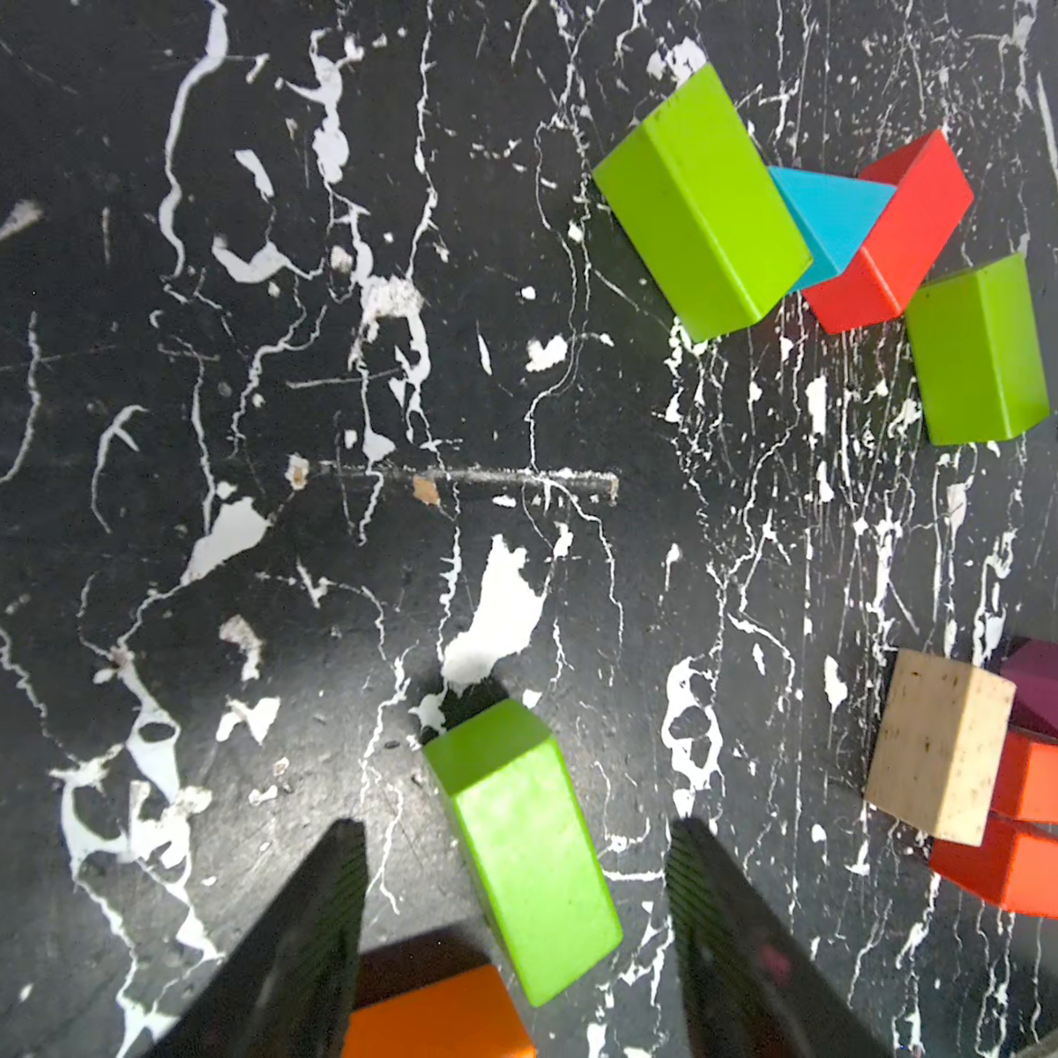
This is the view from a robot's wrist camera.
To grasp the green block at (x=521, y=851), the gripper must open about 0.030 m.
